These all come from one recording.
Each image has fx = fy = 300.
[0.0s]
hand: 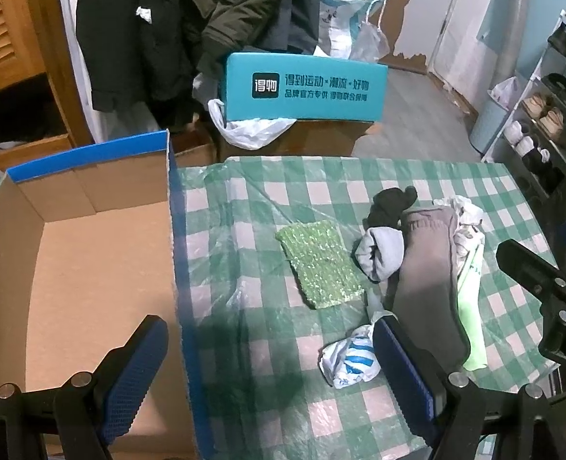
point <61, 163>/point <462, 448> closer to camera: point <462, 448>
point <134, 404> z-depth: 0.07 m
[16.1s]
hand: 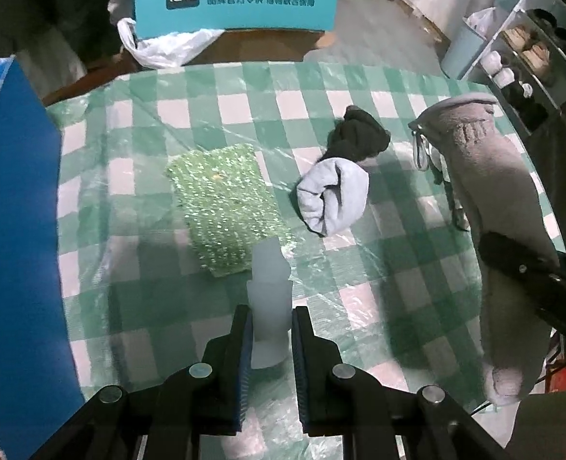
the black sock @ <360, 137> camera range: 0.26 m
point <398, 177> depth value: 0.30 m
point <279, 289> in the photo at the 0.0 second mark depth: 0.31 m
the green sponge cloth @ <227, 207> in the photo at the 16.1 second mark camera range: 0.22 m
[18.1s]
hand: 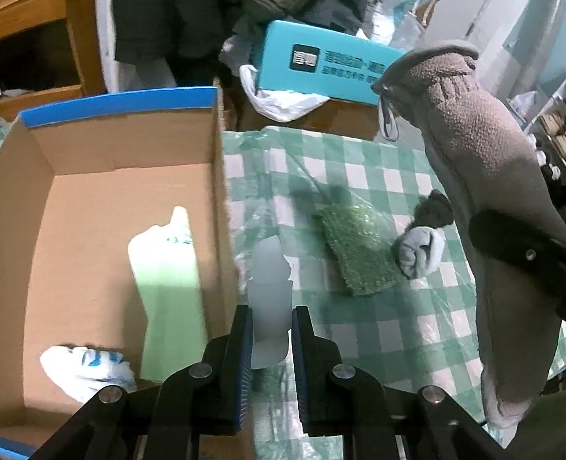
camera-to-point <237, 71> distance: 0.57 m
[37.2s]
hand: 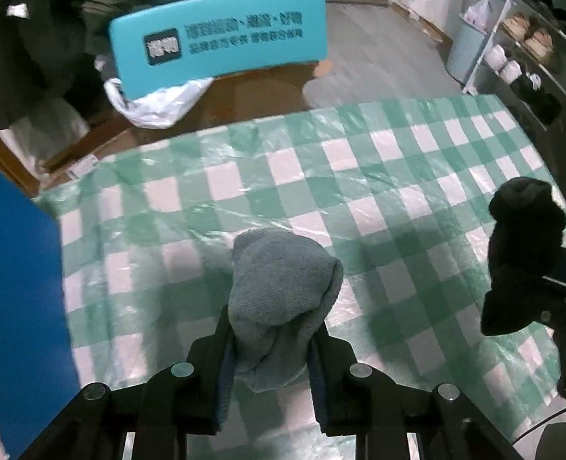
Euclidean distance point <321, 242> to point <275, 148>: 0.10 m
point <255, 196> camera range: 0.27 m
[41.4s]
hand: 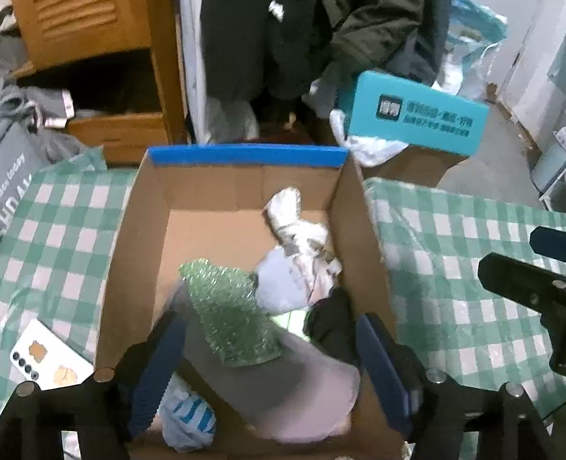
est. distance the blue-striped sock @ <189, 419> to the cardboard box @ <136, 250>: 0.17 m
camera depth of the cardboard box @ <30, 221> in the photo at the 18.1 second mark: 0.24 m
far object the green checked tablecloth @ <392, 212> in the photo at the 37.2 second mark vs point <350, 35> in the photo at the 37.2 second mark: point <350, 35> in the photo at the 37.2 second mark
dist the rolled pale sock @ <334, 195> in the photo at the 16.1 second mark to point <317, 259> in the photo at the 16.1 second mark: 0.05 m
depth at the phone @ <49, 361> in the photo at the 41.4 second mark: 0.25 m
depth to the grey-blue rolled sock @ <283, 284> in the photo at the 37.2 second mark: 0.09 m
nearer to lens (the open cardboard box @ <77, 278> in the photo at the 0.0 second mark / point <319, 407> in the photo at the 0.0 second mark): point <319, 407> in the photo at the 0.0 second mark
